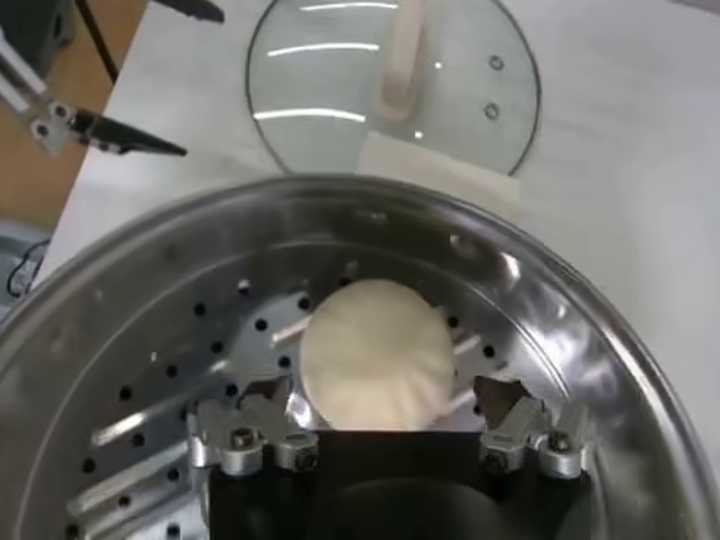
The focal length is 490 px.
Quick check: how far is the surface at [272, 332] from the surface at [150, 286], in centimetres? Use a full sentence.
Measured point to point, the surface at [272, 332] and the surface at [150, 286] are 6.3cm apart.

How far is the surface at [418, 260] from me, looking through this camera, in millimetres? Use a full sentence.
From the lens, the surface at [418, 260] is about 243mm away.

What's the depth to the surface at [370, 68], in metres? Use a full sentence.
In camera coordinates, the surface at [370, 68] has a depth of 0.466m.

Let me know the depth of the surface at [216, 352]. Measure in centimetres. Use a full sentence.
From the lens, the surface at [216, 352] is about 25.2cm away.

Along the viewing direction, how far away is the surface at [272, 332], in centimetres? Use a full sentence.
In this image, the depth of the surface at [272, 332] is roughly 25.3cm.

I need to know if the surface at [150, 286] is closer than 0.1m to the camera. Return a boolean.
False

